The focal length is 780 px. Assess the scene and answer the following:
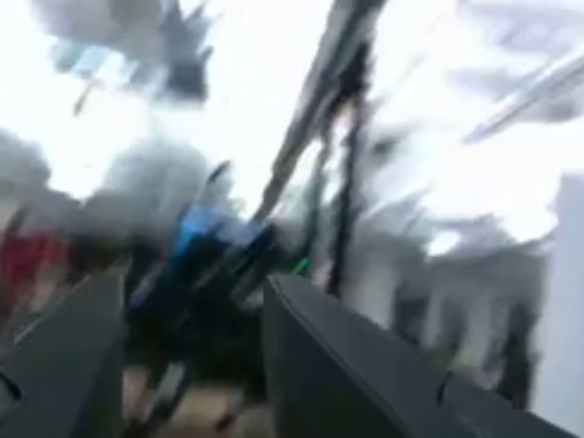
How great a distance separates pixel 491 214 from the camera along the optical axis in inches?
164.77

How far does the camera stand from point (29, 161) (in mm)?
4587

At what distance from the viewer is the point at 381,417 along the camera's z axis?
7.2 cm

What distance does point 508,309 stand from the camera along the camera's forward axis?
4.20 metres

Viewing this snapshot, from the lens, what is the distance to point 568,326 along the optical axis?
12.639ft

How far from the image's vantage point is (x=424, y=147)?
4160 millimetres

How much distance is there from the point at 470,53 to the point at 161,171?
184.5 centimetres

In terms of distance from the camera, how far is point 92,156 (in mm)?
4576

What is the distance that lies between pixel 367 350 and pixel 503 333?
4268mm

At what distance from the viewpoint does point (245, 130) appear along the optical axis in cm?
464.2

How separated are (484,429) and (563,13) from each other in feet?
12.40

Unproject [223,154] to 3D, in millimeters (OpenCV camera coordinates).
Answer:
(-420, -387, 4642)

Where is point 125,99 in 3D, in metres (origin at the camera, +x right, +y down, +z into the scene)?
(-1.000, -0.718, 4.541)

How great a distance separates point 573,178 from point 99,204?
253.0 cm

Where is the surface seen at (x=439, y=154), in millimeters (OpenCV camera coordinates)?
(721, -335, 4164)

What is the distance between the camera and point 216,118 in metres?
4.63

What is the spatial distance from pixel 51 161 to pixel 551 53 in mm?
2780

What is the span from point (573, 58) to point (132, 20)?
2087mm
